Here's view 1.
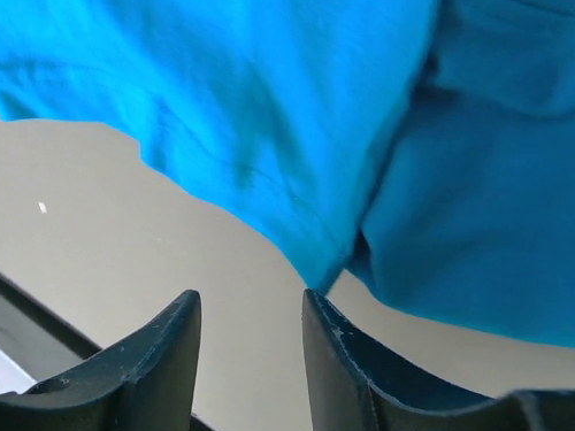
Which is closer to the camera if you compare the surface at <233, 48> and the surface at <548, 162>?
surface at <548, 162>
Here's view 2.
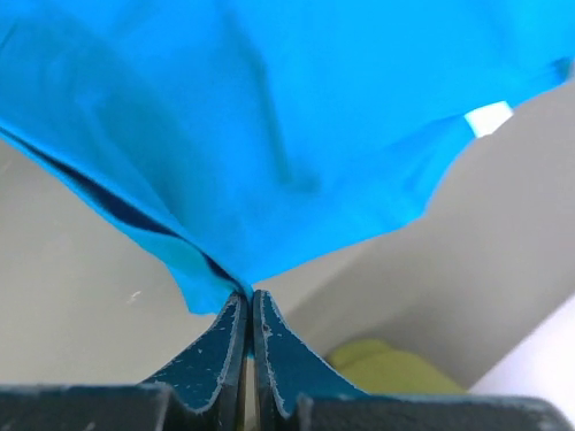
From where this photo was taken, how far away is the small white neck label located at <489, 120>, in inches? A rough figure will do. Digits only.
13
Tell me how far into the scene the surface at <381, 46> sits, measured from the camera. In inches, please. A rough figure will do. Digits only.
11
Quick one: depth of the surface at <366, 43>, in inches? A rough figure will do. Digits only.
11
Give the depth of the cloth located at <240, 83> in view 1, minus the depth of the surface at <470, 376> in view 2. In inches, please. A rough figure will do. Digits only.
-13
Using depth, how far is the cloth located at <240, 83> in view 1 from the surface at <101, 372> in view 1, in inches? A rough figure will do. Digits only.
4
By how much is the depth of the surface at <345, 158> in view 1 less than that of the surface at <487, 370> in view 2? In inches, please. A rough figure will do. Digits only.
14
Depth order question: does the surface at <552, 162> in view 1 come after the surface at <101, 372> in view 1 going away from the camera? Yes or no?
yes
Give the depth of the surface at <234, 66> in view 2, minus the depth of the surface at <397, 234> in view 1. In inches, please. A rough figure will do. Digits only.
4
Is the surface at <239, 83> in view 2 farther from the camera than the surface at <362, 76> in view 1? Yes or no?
yes
